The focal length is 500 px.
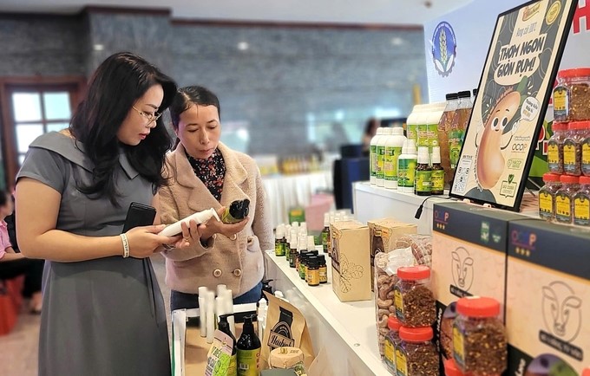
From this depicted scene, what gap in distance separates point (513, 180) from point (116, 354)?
1.20m

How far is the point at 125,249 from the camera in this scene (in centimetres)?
142

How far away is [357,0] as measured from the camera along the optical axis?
5.63 metres

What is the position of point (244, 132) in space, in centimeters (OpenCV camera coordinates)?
(-67, -72, 661)

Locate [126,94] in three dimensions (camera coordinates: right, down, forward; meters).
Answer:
(-0.47, -0.26, 1.42)

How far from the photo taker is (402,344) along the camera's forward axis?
893mm

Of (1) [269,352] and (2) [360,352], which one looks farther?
(1) [269,352]

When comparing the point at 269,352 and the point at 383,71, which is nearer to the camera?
the point at 269,352

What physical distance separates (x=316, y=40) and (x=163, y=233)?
5.82m

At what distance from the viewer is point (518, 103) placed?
1.05 metres

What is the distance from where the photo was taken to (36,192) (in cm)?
133

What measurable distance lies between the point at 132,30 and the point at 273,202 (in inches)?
94.8

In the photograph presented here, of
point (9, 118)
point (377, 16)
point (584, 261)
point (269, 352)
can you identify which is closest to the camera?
point (584, 261)

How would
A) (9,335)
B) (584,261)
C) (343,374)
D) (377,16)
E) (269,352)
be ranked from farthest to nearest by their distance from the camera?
(377,16) → (9,335) → (269,352) → (343,374) → (584,261)

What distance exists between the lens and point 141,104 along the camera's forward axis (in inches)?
57.2

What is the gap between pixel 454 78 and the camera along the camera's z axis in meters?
1.81

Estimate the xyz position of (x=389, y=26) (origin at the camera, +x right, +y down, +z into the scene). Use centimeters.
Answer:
(134, -230, 718)

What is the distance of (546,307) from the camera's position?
0.69m

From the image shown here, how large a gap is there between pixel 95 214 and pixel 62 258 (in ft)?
0.48

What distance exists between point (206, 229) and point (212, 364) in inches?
17.9

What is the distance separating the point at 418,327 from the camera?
889 millimetres

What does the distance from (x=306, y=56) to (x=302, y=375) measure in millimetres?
6050

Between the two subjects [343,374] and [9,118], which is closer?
[343,374]
